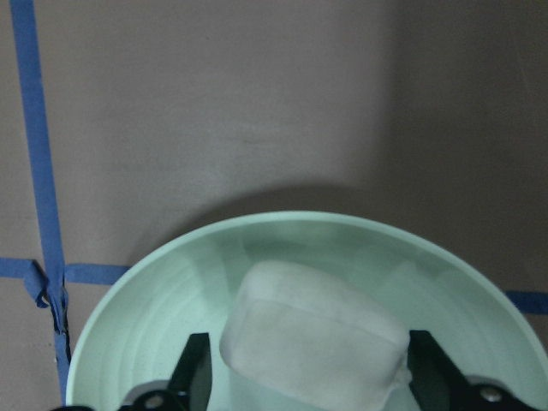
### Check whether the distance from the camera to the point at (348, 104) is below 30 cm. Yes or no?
Yes

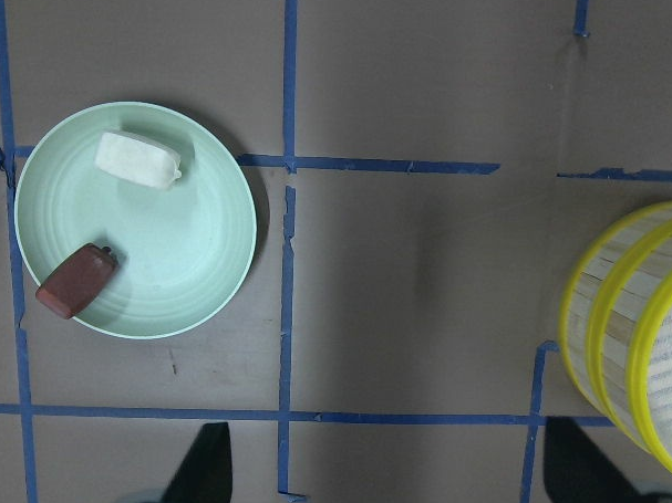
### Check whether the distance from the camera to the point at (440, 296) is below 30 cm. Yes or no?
No

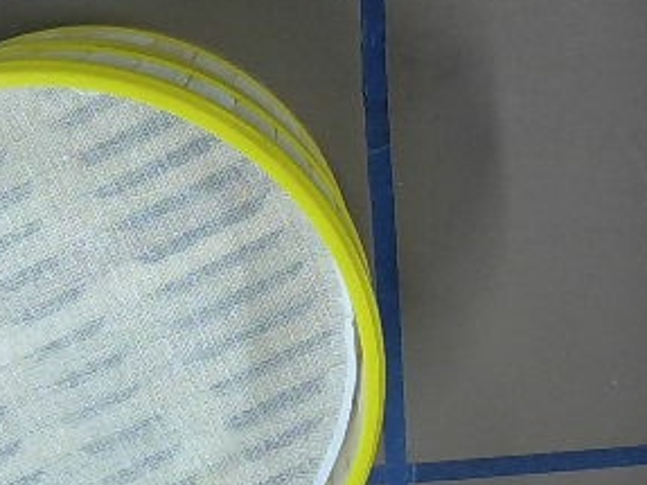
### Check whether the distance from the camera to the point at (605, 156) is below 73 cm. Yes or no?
Yes

